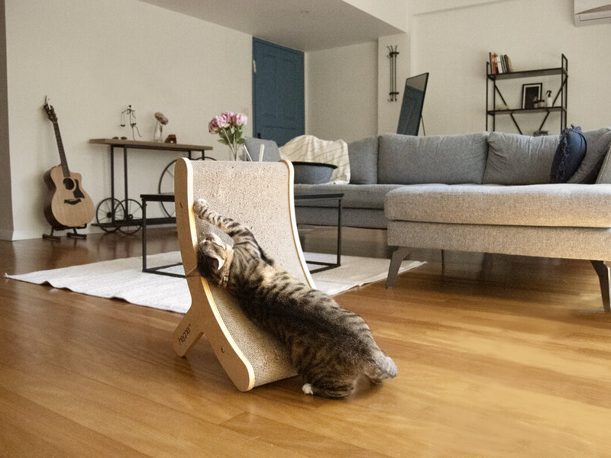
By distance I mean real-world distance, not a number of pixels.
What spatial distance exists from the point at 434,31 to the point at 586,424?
21.0ft

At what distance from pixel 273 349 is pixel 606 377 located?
2.75 feet

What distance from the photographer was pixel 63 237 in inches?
186

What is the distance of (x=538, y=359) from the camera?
1.53 metres

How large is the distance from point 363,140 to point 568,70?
9.92 ft

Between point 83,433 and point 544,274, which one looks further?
point 544,274

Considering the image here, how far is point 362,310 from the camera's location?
210 cm

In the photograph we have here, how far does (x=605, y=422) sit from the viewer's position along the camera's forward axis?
1.13m

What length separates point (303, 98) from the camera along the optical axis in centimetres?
783

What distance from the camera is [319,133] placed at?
781cm

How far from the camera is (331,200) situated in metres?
3.44

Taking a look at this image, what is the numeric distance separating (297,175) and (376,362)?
2.72 m

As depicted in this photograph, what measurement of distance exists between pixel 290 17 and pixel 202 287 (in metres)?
5.38

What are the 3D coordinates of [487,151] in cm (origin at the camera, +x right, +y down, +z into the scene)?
(133, -57, 401)

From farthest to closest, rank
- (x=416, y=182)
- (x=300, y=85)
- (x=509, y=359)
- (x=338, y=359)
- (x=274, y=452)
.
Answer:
(x=300, y=85) > (x=416, y=182) > (x=509, y=359) > (x=338, y=359) > (x=274, y=452)

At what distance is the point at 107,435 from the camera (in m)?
1.08

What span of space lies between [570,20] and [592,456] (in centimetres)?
611

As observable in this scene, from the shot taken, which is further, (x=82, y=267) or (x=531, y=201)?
(x=82, y=267)

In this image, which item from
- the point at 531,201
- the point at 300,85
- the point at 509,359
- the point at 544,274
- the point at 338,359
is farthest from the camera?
the point at 300,85

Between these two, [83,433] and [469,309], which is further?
[469,309]

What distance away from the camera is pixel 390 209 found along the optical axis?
8.08 feet

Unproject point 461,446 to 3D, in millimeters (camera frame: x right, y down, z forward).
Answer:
(297, 413, 1045)

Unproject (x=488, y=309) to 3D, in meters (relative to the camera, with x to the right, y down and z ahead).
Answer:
(0.70, 0.31, 2.09)
